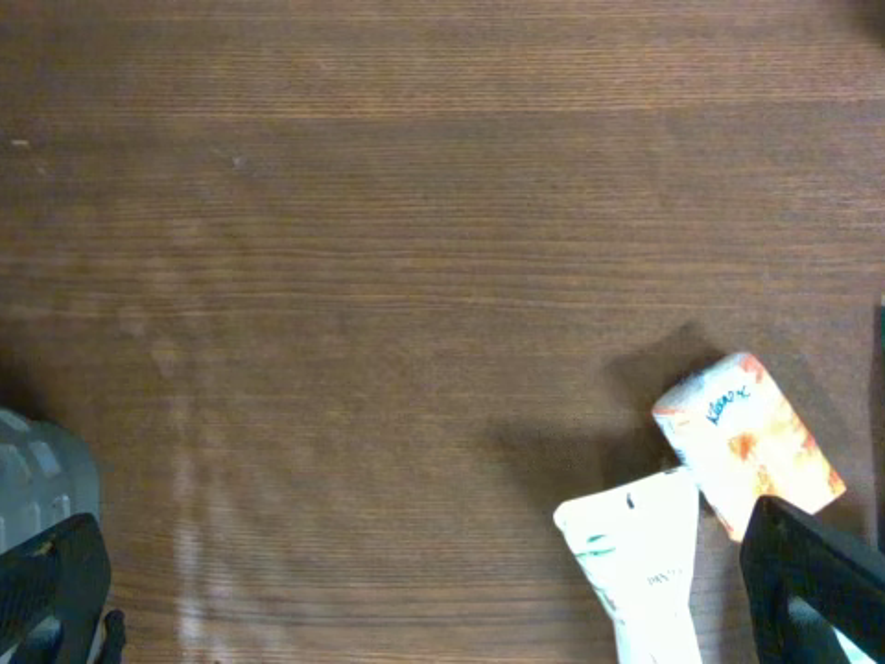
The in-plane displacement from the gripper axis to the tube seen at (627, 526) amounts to 0.097 m to the right and 0.121 m down.
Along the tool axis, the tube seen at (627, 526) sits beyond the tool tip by 0.130 m.
